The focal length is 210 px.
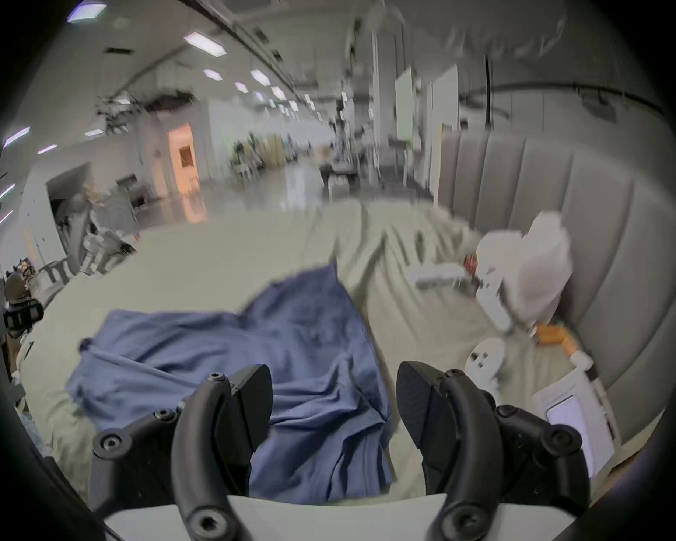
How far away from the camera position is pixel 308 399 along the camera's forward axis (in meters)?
0.226

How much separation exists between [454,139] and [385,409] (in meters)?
0.879

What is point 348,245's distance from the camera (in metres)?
0.559

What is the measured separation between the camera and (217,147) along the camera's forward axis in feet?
16.855

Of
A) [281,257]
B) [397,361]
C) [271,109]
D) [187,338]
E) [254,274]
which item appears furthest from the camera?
[271,109]

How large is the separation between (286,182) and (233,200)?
129.0 cm

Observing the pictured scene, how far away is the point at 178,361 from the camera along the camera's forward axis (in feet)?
0.859

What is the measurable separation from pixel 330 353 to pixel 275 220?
0.611m

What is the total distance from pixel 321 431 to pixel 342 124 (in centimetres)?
406.6

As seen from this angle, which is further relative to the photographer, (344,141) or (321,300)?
(344,141)

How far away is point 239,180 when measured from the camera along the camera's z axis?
4.964 meters

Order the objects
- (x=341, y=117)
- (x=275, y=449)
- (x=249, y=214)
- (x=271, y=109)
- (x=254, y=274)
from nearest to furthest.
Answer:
(x=275, y=449), (x=254, y=274), (x=249, y=214), (x=341, y=117), (x=271, y=109)

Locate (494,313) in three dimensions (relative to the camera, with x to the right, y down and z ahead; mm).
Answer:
(291, 80, 314)

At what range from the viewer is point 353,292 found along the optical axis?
0.400 metres

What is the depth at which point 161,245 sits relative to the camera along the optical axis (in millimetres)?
677

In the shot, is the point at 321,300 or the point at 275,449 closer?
the point at 275,449

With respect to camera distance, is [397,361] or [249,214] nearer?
[397,361]

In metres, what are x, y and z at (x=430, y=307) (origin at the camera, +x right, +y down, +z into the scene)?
(0.172, 0.068, 0.360)

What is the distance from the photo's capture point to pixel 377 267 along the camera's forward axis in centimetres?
46.7

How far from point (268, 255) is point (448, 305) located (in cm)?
44.8

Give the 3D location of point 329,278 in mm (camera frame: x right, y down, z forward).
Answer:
(-14, 14, 363)

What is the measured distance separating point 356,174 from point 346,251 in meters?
3.468

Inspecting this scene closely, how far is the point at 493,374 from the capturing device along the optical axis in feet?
0.652
